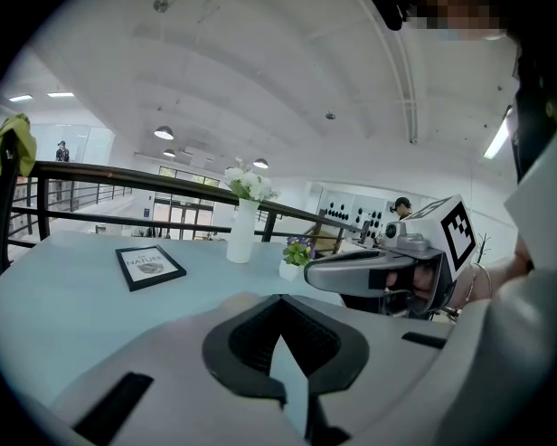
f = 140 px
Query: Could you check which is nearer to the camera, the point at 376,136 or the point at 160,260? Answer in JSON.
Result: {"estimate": "point at 160,260"}
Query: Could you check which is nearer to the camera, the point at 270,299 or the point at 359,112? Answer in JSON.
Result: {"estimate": "point at 270,299"}
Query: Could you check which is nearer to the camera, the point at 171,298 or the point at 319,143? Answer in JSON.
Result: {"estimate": "point at 171,298"}
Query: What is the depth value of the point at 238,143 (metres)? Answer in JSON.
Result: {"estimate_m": 4.79}
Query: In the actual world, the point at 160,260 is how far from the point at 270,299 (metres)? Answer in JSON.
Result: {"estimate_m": 0.41}
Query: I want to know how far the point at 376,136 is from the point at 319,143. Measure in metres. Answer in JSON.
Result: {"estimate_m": 1.75}
